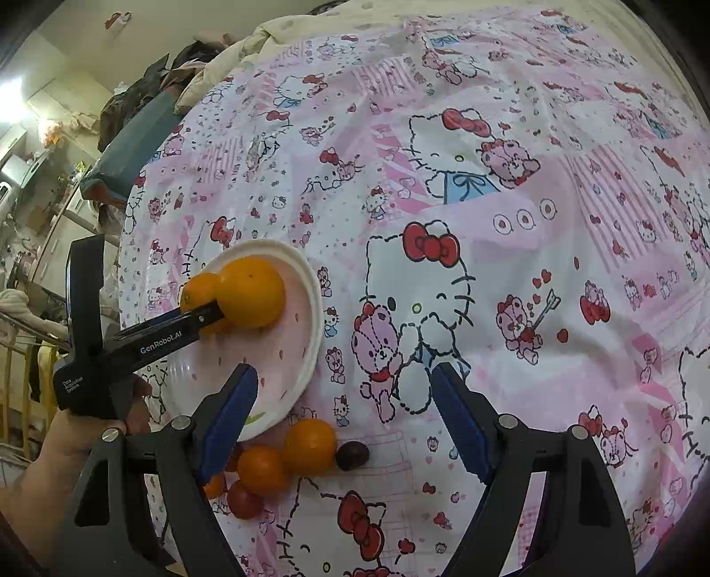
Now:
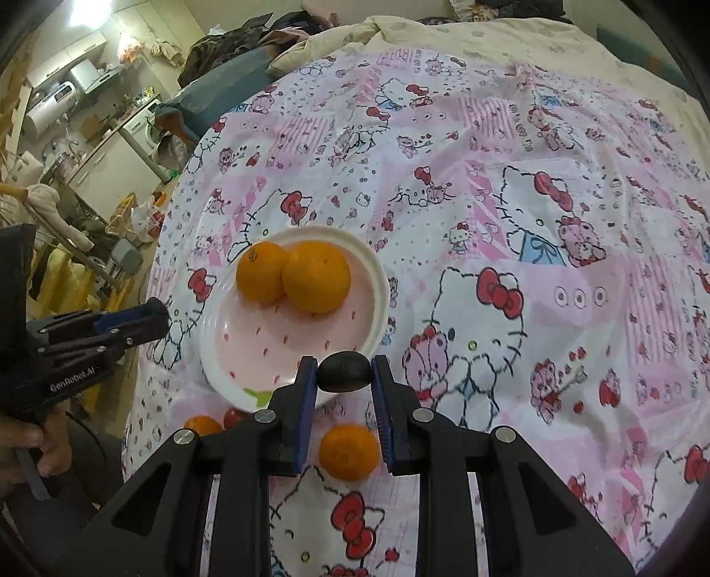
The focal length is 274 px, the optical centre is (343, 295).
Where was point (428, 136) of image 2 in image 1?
[331, 118]
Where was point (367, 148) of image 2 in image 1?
[272, 151]
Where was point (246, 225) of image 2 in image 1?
[187, 265]
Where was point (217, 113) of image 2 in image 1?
[137, 169]
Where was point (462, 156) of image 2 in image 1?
[366, 125]
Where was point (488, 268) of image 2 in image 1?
[412, 223]
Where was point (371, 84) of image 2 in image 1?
[267, 90]
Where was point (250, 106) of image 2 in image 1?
[163, 152]
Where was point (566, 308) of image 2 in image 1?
[511, 234]
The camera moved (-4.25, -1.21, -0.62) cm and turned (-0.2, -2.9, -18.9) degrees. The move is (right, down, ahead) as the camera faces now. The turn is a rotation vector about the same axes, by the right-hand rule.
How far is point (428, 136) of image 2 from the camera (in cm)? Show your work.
Match in image 1: (331, 118)
Lens distortion: too large to triangulate
Estimated depth ≈ 33.4 cm
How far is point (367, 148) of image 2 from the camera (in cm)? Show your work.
Match in image 1: (272, 151)
Lens distortion: too large to triangulate
Estimated depth ≈ 32.7 cm
